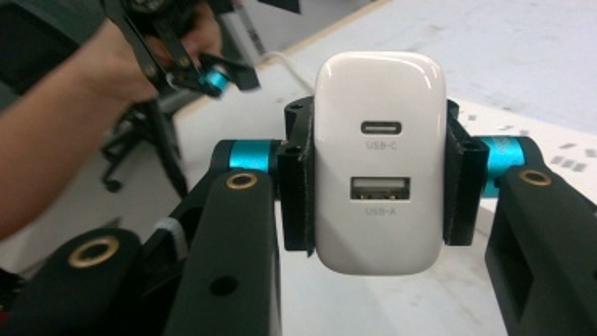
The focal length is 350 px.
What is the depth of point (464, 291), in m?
0.204
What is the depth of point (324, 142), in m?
0.092
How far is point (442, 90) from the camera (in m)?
0.092
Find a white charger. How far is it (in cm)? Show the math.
Pixel: (381, 89)
Edge pixels: (379, 52), (379, 274)
Apparent span = 274 - 52 = 222 px
Real span ≈ 6.0 cm
Depth = focal length × real span / apparent span = 350 × 6.0 / 222 = 9.5 cm
